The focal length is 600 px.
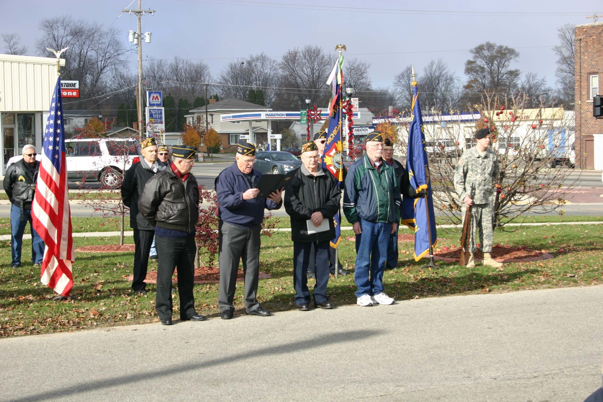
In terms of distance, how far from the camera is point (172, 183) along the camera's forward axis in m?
6.49

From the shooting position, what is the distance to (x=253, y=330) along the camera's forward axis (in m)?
6.28

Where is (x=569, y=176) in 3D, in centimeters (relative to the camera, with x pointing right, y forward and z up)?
(1572, 3550, 142)

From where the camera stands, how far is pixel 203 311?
7.23 metres

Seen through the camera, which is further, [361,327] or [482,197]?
[482,197]

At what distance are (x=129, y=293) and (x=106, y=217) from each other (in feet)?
32.0

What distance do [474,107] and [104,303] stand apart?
26.0 feet

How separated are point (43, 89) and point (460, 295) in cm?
2824

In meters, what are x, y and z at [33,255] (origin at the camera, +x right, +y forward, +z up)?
(-4.40, 9.95, -0.90)

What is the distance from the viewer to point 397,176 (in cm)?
898

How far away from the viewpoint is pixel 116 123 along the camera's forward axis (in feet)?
257

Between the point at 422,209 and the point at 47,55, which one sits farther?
the point at 47,55

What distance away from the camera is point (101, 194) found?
534 inches

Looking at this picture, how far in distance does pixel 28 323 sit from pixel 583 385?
5.50m

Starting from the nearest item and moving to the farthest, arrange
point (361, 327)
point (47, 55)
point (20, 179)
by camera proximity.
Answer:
1. point (361, 327)
2. point (20, 179)
3. point (47, 55)

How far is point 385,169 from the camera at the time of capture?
24.4 feet

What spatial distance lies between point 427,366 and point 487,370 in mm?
497

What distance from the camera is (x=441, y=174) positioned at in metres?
11.7

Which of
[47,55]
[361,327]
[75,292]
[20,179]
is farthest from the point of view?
[47,55]

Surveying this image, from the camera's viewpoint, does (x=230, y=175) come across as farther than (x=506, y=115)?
No

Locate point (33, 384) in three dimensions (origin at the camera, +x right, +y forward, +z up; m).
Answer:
(-2.13, 4.80, -1.45)

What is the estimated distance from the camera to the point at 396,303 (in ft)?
24.4

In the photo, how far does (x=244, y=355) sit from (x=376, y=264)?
98.0 inches
